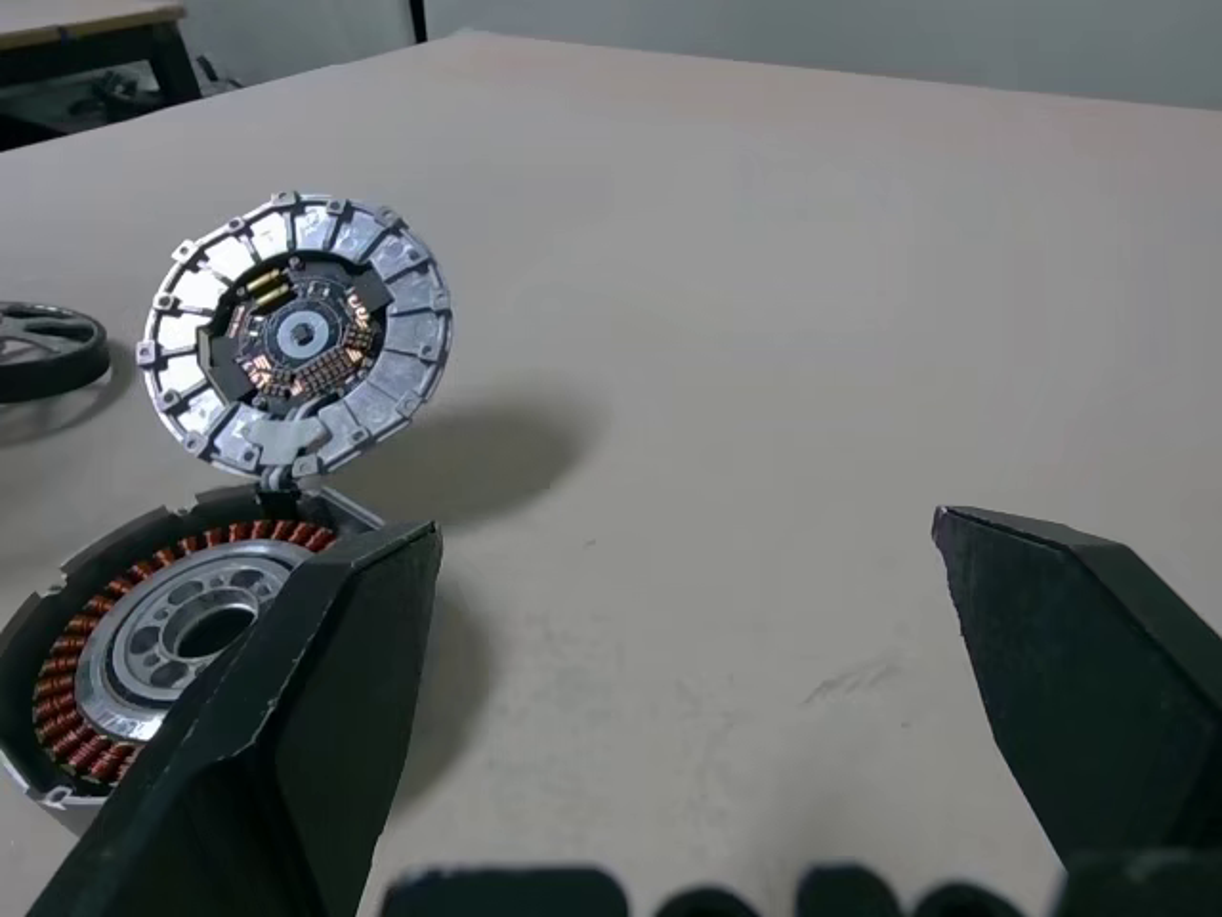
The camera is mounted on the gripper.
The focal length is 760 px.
[request] If I'm looking through this camera, how far away is the lid? A rough figure will do.
[reply] About 21cm
[request] Is the width of the lid above 10cm?
[reply] No
